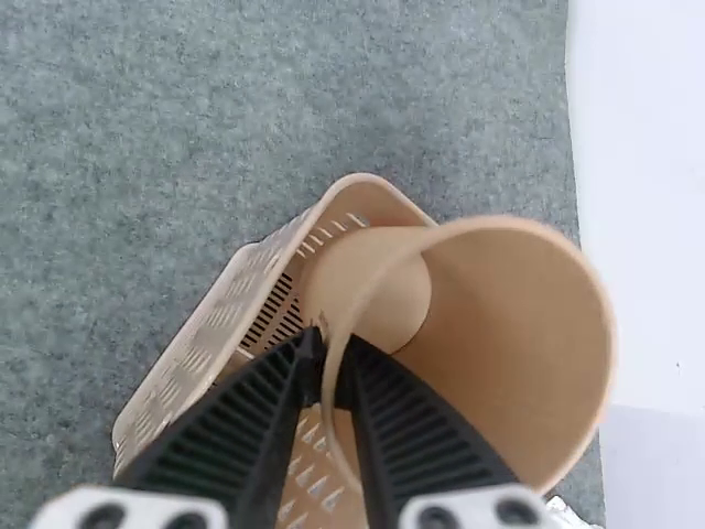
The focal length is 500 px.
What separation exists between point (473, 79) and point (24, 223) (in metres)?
0.34

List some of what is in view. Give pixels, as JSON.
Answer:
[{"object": "basket", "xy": [242, 320]}, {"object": "paper cup", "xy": [519, 330]}]

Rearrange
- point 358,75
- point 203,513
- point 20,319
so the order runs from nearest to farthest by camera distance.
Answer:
point 203,513
point 20,319
point 358,75

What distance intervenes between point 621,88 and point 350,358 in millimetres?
402

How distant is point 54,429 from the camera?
263 mm

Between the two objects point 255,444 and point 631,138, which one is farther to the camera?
point 631,138

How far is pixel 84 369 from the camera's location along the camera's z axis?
0.892 ft

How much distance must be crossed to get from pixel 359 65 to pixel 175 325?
0.737 ft

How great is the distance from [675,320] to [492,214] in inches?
6.38

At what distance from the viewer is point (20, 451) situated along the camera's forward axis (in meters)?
0.26

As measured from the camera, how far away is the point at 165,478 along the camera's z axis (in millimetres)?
82

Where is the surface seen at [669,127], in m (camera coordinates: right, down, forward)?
(0.244, -0.100, 0.379)

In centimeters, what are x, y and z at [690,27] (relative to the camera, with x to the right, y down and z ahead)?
(24.7, -16.7, 35.7)

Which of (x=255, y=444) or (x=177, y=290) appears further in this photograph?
(x=177, y=290)

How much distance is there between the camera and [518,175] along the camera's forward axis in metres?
0.42

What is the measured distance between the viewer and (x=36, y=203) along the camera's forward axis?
272 millimetres

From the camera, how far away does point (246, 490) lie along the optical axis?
0.08 meters

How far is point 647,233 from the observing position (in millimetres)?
405
